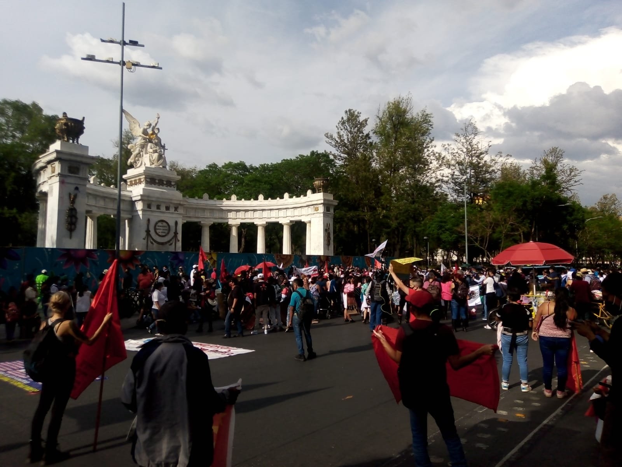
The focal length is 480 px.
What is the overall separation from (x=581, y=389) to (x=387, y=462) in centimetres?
413

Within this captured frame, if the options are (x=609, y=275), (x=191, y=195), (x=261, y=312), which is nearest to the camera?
(x=609, y=275)

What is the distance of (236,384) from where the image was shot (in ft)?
11.7

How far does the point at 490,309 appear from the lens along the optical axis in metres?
15.8

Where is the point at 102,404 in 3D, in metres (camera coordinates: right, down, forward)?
(-2.81, 2.30, 6.43)

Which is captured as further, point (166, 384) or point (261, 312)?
point (261, 312)

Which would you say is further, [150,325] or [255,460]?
[150,325]

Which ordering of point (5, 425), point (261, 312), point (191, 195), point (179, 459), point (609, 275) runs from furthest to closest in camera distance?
point (191, 195)
point (261, 312)
point (5, 425)
point (609, 275)
point (179, 459)

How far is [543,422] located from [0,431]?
20.6ft

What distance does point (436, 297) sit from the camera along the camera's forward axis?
11492mm

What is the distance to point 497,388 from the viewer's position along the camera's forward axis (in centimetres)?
476

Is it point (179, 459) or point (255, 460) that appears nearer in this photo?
point (179, 459)

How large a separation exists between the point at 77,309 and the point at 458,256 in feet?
141

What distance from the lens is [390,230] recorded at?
4766 cm

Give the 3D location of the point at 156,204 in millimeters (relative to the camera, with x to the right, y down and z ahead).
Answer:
(-11069, -2097, 34062)

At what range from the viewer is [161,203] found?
34375mm

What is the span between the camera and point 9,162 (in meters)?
30.5

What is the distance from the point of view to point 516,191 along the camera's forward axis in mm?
39719

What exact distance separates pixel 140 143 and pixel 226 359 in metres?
29.5

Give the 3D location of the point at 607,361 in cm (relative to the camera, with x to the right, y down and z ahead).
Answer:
(202, 87, 324)

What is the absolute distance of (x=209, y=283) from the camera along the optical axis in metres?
15.3

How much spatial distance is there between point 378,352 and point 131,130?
118 ft

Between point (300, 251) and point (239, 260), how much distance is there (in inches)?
1289
